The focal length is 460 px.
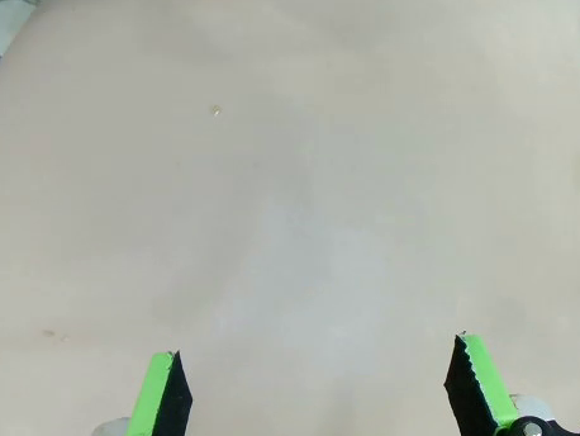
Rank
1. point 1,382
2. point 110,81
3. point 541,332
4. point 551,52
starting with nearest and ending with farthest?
point 1,382 < point 541,332 < point 110,81 < point 551,52

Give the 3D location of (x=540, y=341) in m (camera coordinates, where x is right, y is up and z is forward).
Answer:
(0.204, -0.098, 0.327)

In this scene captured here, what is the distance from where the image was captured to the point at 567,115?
1.362 ft

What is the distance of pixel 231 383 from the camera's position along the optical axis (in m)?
0.300

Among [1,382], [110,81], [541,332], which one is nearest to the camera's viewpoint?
[1,382]

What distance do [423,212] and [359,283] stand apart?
81 mm

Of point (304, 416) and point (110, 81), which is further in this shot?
point (110, 81)

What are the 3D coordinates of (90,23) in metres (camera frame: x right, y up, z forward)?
(-0.200, 0.198, 0.406)

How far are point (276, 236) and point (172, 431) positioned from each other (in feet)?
0.769

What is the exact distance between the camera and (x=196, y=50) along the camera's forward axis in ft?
1.311

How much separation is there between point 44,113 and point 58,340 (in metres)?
0.201

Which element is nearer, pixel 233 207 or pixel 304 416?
pixel 304 416

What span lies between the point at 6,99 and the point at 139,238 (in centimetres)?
20.5

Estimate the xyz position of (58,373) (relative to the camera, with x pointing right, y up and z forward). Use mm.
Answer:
(-168, -110, 290)

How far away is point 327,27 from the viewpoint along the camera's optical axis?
1.382 ft

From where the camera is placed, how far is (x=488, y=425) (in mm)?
100

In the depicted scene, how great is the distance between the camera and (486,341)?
320 millimetres

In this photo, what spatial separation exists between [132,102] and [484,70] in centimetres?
33.9

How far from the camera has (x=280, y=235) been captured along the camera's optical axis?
0.341 metres

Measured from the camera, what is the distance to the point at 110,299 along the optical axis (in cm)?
31.3

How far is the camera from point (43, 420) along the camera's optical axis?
0.905 feet
